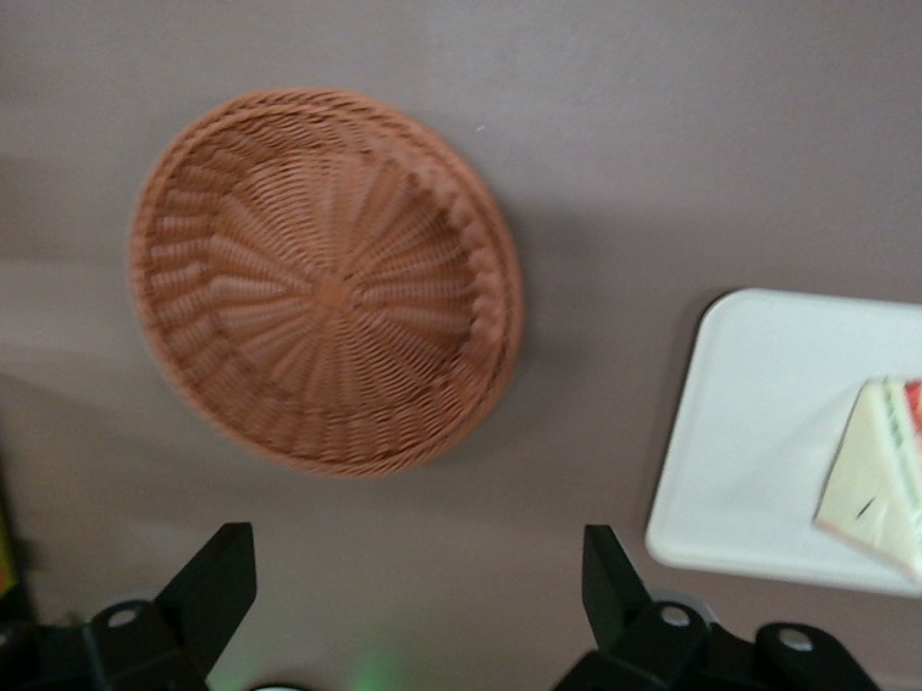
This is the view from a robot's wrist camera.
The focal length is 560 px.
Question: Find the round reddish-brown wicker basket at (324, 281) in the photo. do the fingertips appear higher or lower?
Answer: lower

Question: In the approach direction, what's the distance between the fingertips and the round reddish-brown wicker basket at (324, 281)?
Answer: approximately 11.8 inches

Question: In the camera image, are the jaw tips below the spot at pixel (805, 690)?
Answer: no

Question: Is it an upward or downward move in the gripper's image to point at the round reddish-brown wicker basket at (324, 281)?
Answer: up

